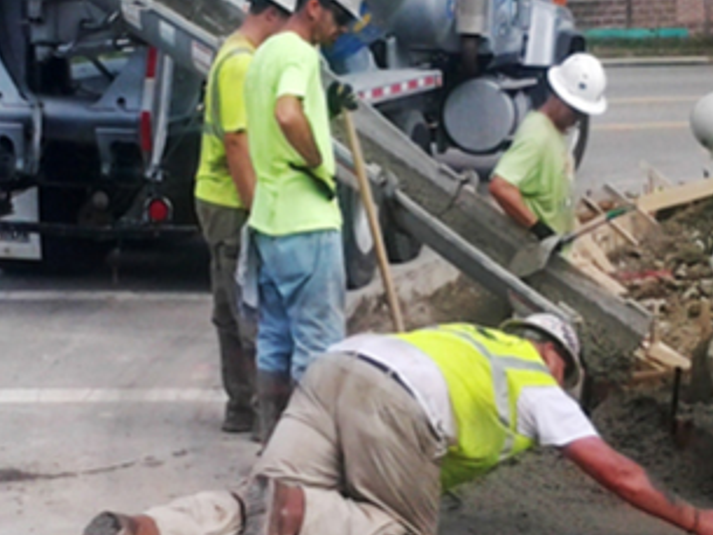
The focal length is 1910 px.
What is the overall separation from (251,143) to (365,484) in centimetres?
166

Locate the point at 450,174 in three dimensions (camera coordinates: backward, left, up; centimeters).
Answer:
(-898, -44, 44)

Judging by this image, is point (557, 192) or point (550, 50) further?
point (550, 50)

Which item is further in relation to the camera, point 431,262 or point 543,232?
point 431,262

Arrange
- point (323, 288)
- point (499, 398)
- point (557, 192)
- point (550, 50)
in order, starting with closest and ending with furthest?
point (499, 398) < point (323, 288) < point (557, 192) < point (550, 50)

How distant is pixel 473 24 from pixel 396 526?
858 cm

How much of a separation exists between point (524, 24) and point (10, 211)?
5970mm

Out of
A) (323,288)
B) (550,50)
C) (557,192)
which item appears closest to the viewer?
(323,288)

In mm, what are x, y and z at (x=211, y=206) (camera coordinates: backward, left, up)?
(-7648, 582, 244)

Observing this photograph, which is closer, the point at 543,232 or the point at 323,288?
the point at 323,288

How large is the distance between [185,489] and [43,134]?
13.0 feet

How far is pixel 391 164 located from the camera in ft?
29.8

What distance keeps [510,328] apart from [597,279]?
236 cm

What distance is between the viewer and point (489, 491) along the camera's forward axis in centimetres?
702

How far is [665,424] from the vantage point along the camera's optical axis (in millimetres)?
7768

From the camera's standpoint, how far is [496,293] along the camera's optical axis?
27.0ft

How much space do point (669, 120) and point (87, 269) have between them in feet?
31.6

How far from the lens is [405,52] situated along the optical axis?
13.9 m

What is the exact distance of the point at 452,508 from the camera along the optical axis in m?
6.77

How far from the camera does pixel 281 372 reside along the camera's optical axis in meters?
7.06

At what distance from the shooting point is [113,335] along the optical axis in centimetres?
976

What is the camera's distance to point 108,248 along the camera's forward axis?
1181cm

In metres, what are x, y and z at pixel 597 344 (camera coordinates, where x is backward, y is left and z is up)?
(-8.65, -1.08, -0.35)
